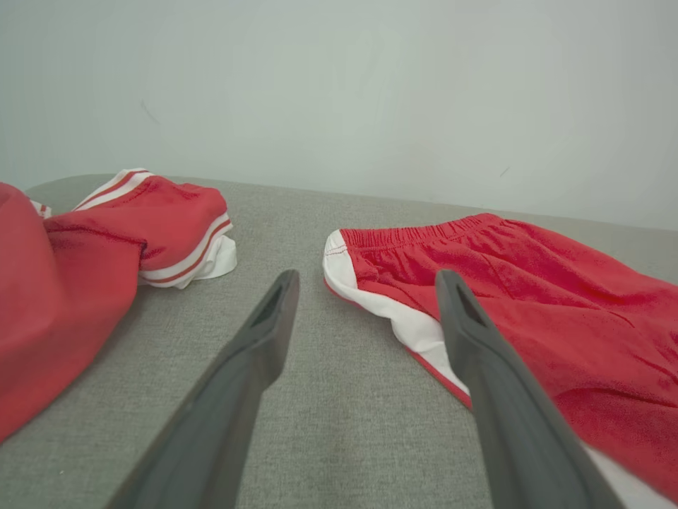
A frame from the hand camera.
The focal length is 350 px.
Any idea how far the spot at pixel (655, 304) is from the spot at pixel (66, 427)? Use cm. Digits only.
Answer: 36.8
Any idea how far the spot at pixel (432, 131) is from the spot at pixel (604, 327)? Use cm. Digits only.
Answer: 40.9
Any idea how far the spot at pixel (657, 70) is from the spot at pixel (391, 261)? Use cm. Digits only.
Answer: 59.5
Tell me the distance from the viewpoint to the spot at pixel (432, 131). Use cm. Digits only.
Answer: 52.5
How much extra distance from the camera does the spot at pixel (299, 143) have compared with the spot at pixel (655, 304)? Use cm. Digits only.
Answer: 30.0
Say the depth of the spot at pixel (604, 327). Use cm. Digits only.
Answer: 19.1
I need to know which of the spot at pixel (66, 427) and the spot at pixel (391, 261) is farther from the camera.
Answer: spot at pixel (391, 261)
